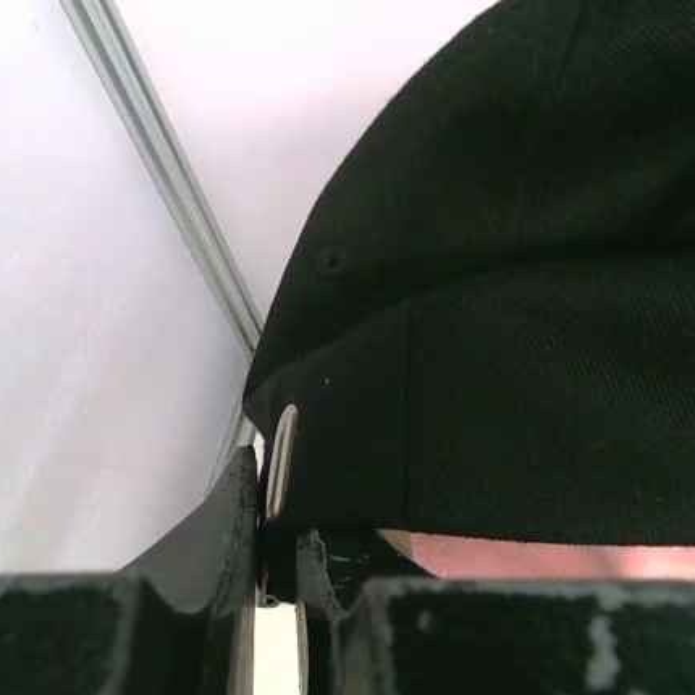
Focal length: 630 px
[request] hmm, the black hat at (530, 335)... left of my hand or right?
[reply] right
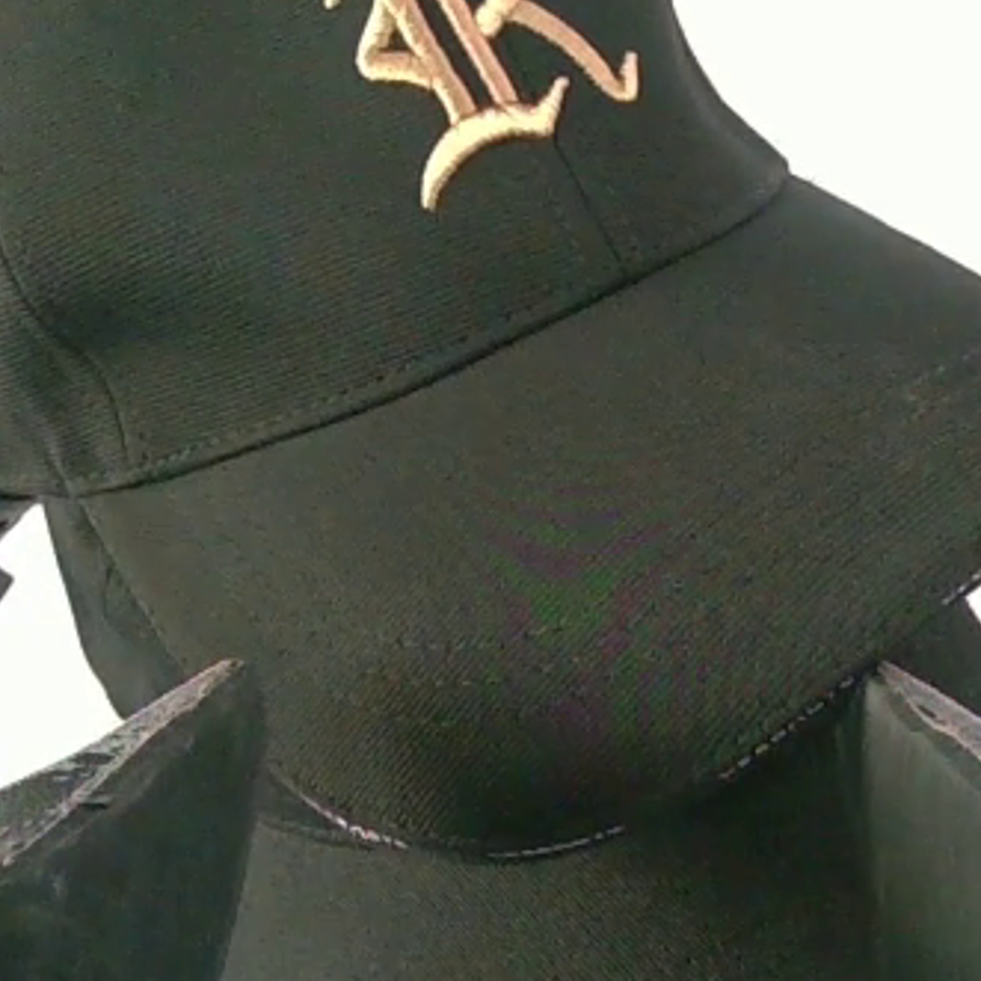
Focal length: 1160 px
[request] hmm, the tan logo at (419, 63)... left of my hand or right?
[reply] left
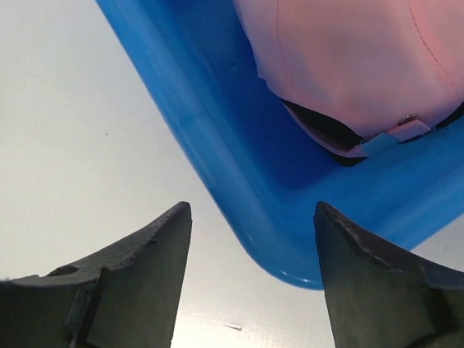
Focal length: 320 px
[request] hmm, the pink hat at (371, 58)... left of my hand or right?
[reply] right
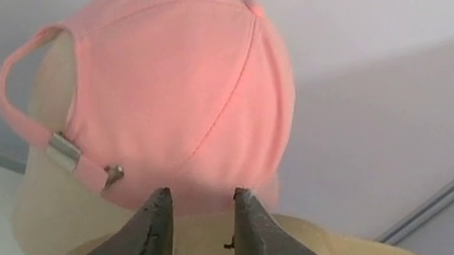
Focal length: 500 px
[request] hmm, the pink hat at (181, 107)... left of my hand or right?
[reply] left
